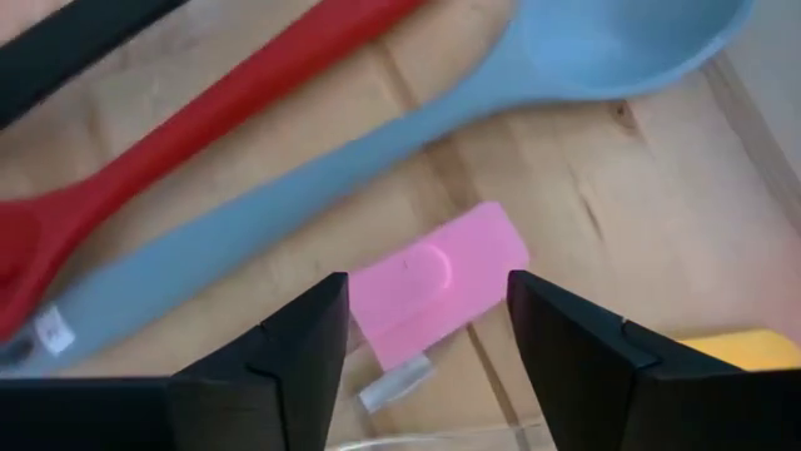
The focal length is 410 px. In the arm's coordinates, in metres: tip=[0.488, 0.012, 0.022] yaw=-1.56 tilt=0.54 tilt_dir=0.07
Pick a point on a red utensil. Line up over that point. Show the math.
Red utensil: pixel (48, 221)
Going straight down, the gripper lands at: (434, 293)
Offset right in the picture: about -0.116 m
Offset up in the picture: about 0.020 m
Picture right, in the arm's axes = (cos(yaw), sin(yaw)) = (cos(-1.56), sin(-1.56)) = (0.011, -1.000)
Picture up, in the arm's axes = (-sin(yaw), cos(yaw)) = (1.000, 0.011)
Move = offset right * picture right + offset up * picture up = -0.116 * (0.011, -1.000) + 0.020 * (1.000, 0.011) = (0.019, 0.116) m
Target = tip + move = (0.488, 0.012) + (0.019, 0.116) = (0.507, 0.128) m
Distance to move = sqrt(0.019^2 + 0.116^2) = 0.118 m
Lined up to begin with (within 0.02 m)? 0.118 >= 0.02, so no
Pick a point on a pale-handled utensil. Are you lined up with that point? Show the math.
Pale-handled utensil: pixel (582, 49)
Going straight down, the gripper lands at: (434, 293)
Offset right in the picture: about 0.050 m
Offset up in the picture: about 0.079 m
Picture right, in the arm's axes = (cos(yaw), sin(yaw)) = (cos(-1.56), sin(-1.56)) = (0.011, -1.000)
Picture up, in the arm's axes = (-sin(yaw), cos(yaw)) = (1.000, 0.011)
Move = offset right * picture right + offset up * picture up = 0.050 * (0.011, -1.000) + 0.079 * (1.000, 0.011) = (0.080, -0.049) m
Target = tip + move = (0.488, 0.012) + (0.080, -0.049) = (0.568, -0.037) m
Distance to move = sqrt(0.080^2 + (-0.049)^2) = 0.094 m
Lined up (within 0.02 m)? 0.094 >= 0.02, so no
